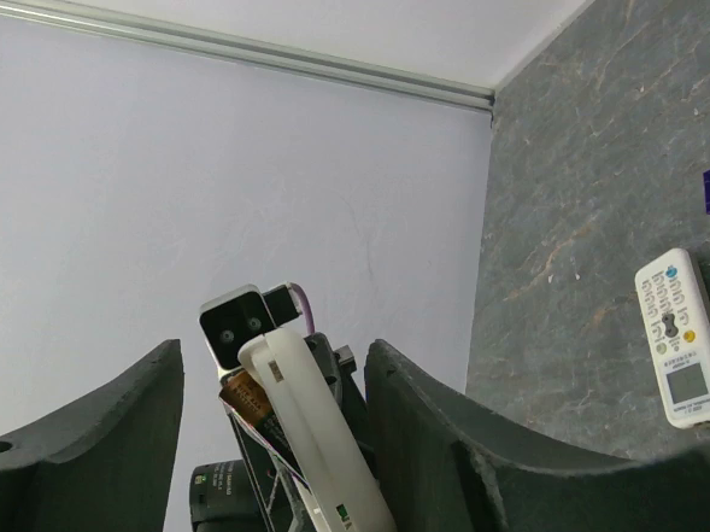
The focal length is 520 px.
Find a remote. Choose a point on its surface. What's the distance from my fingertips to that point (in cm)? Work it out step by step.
Where the fingertips would meet: pixel (273, 350), depth ≈ 15.0 cm
Remote: pixel (688, 355), depth ≈ 36.7 cm
Ahead = object depth - fingertip depth = 36.7 - 15.0 = 21.7 cm
Right of the fingertips ≈ 29.3 cm
Down from the fingertips ≈ 2.9 cm
Straight-line distance = sqrt(ahead^2 + right^2 + down^2) = sqrt(21.7^2 + 29.3^2 + 2.9^2) = 36.6 cm
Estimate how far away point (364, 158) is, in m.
0.860
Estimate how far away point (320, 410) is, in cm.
10.9
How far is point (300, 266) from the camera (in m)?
0.830
